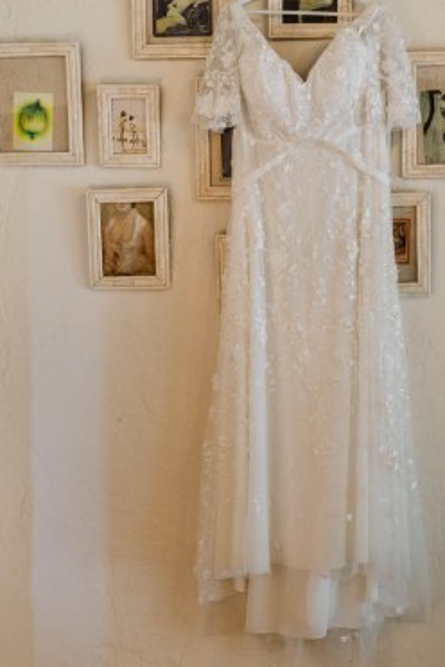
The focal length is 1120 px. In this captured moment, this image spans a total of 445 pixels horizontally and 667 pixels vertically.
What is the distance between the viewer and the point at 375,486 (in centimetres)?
281

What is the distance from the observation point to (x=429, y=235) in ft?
9.55

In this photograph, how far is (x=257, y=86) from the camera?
2756 millimetres

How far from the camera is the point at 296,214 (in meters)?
2.82

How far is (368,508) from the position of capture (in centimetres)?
280

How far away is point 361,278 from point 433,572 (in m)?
0.84

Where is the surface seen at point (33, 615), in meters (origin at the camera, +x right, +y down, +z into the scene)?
(-0.53, 0.79, 3.13)

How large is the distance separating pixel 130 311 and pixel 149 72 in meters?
0.64

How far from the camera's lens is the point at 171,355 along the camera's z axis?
119 inches

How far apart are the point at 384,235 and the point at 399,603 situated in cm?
94

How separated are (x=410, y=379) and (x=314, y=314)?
34cm

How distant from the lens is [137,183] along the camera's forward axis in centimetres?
298

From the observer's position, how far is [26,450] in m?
3.09

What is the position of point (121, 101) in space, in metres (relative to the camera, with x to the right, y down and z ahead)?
(-0.27, -0.61, 2.94)

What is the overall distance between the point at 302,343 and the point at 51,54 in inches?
39.7

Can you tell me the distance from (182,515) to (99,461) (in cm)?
27

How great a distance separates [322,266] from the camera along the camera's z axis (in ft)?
9.23

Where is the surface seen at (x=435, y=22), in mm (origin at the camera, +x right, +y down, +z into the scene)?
(547, -800, 2868)
